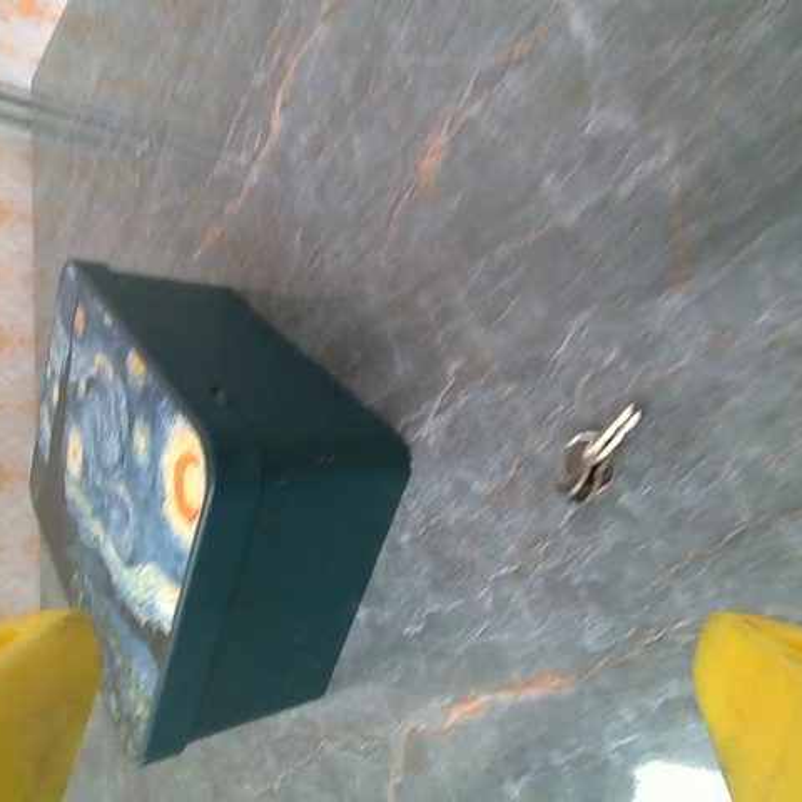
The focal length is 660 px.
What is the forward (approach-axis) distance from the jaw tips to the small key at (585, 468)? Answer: 8 cm.
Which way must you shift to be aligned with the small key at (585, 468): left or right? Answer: Right.
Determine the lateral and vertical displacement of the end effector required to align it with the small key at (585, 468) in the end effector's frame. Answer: Right 5 cm, then down 2 cm.
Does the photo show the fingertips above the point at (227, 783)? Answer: Yes.
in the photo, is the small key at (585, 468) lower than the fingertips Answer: No.
